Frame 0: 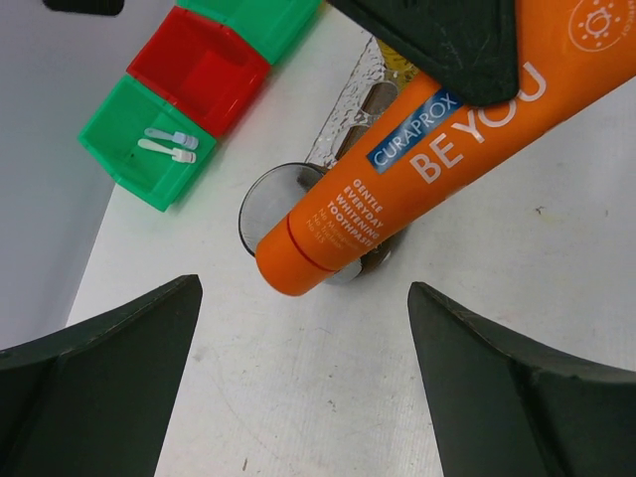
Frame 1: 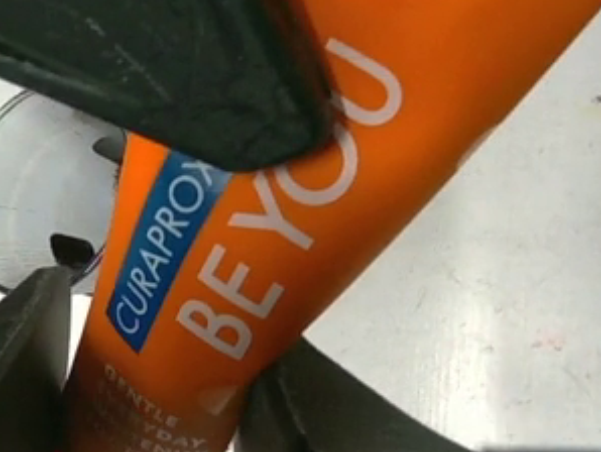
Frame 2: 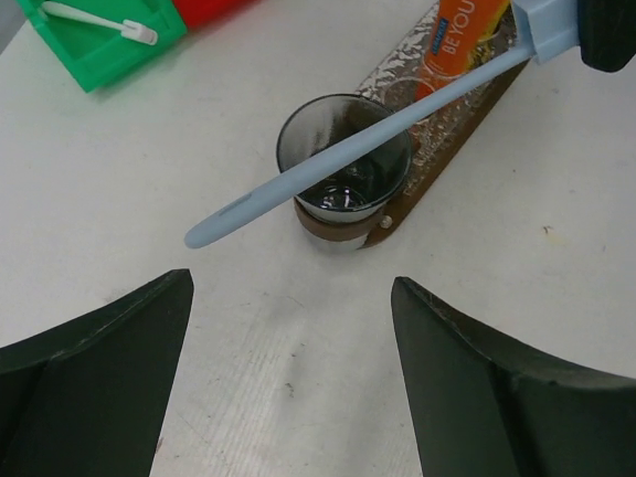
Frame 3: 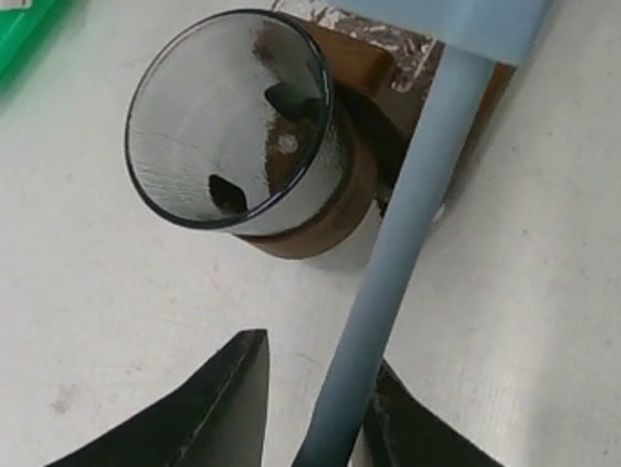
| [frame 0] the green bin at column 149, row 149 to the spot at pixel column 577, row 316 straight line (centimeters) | 56.3 |
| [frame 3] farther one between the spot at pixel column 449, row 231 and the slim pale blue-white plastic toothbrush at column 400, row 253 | spot at pixel column 449, row 231 |
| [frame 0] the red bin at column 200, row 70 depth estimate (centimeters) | 60.5 |
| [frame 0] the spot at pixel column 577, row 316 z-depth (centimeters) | 31.3 |
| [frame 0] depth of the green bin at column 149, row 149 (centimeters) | 57.4 |
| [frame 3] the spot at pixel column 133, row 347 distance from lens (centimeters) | 41.2 |
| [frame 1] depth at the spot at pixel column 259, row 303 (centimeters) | 9.9 |
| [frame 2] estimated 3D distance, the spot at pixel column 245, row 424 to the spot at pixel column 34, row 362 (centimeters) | 30.2 |
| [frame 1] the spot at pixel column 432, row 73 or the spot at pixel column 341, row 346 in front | spot at pixel column 432, row 73 |
